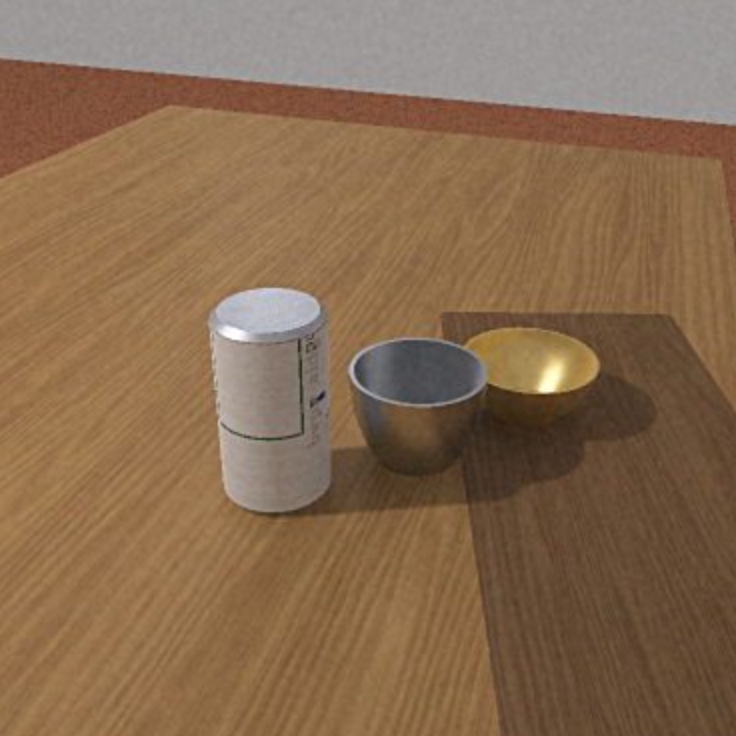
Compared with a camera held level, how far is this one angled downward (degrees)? 29 deg
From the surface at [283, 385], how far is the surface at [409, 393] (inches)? 5.6 inches
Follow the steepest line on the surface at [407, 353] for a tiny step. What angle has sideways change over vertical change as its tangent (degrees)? 4 deg
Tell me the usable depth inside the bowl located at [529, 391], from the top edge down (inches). 1.5 inches
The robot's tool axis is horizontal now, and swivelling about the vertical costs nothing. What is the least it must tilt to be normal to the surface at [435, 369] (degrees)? 9 deg
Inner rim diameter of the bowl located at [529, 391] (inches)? 3.6 inches
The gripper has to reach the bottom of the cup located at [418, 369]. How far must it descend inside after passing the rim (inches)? 2.2 inches
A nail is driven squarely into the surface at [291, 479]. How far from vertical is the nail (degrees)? 90 deg
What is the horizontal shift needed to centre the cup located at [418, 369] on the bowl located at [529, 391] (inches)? 3.8 inches
